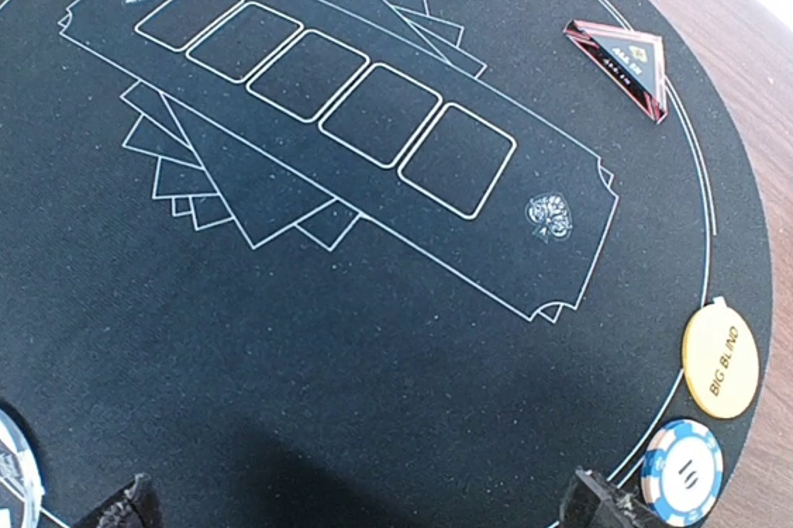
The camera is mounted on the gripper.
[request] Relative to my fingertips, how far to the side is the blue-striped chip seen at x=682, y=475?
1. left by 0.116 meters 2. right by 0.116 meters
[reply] 2. right by 0.116 meters
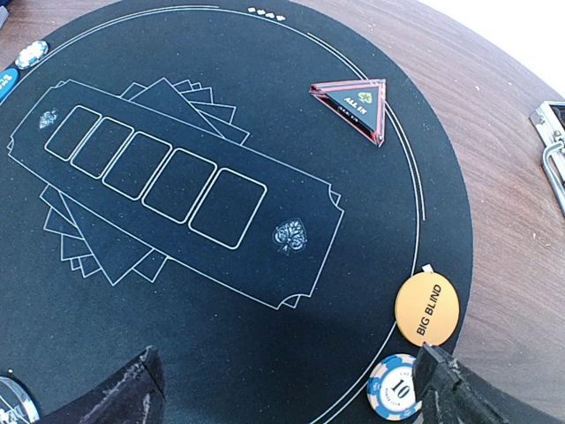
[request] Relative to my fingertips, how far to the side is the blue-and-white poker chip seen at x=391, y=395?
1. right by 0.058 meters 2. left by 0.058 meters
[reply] 1. right by 0.058 meters
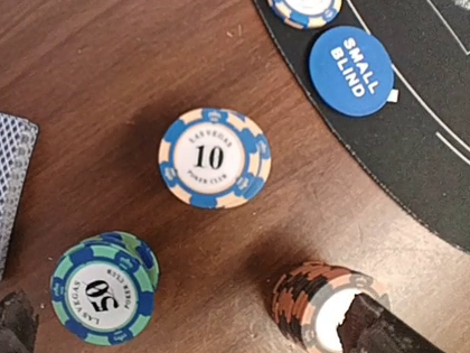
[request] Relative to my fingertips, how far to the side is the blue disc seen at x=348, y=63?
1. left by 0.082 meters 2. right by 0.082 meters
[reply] 2. right by 0.082 meters
